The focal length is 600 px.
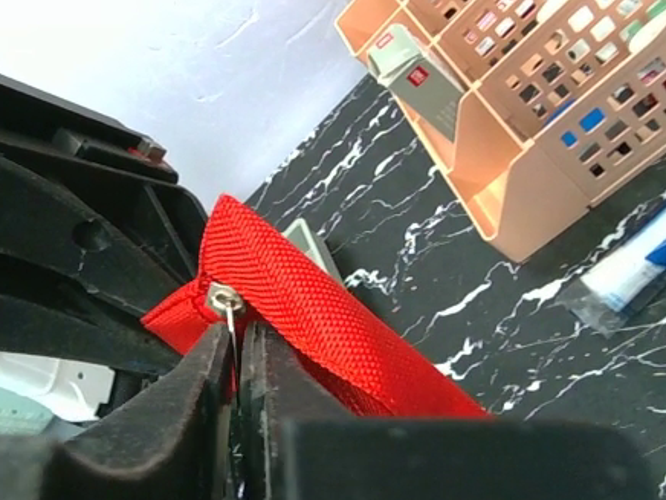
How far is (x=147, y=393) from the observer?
0.091 meters

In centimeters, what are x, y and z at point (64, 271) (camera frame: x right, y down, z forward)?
(-6.9, 0.5, 14.8)

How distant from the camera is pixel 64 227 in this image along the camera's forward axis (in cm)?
14.3

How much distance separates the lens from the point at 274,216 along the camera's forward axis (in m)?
0.740

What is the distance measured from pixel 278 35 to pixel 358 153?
0.170m

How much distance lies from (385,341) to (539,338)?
330mm

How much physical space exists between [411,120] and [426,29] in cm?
8.3

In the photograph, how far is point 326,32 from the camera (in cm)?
70.7

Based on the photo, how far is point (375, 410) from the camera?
0.398 feet

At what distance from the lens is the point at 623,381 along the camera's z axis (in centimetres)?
38.0

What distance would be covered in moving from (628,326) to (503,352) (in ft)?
0.280

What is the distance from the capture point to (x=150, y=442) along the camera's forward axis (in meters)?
0.070

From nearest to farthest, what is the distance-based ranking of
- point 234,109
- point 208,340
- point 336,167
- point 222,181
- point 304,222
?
1. point 208,340
2. point 304,222
3. point 336,167
4. point 234,109
5. point 222,181

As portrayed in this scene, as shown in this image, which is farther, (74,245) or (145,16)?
(145,16)

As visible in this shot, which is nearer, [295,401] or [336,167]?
[295,401]

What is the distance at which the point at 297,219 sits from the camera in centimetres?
70.1

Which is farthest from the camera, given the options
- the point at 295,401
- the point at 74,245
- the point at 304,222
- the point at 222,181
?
the point at 222,181

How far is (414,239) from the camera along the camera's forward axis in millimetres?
554

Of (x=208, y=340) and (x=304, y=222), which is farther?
(x=304, y=222)

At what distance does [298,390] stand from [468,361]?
387mm

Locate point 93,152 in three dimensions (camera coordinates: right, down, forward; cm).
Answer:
(-6.9, -2.8, 16.8)

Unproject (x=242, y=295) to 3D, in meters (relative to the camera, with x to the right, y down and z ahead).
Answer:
(-0.021, 0.010, 0.135)

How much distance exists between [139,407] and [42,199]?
0.244 ft
